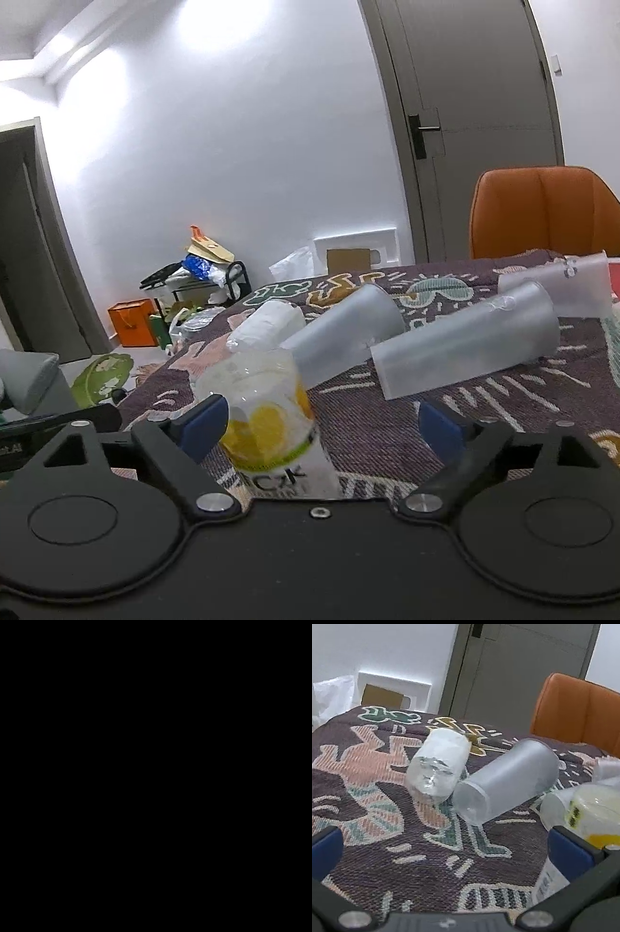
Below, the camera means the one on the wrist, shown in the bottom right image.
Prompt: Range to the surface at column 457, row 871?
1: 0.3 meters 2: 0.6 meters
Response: 1

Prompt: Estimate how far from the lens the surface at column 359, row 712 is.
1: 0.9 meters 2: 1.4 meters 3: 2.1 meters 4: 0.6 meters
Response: 4

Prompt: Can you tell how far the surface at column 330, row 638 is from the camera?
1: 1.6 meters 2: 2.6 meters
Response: 1

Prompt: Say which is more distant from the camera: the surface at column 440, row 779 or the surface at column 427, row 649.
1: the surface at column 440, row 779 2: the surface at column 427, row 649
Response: 2

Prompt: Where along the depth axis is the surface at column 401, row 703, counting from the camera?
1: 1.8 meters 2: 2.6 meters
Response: 1

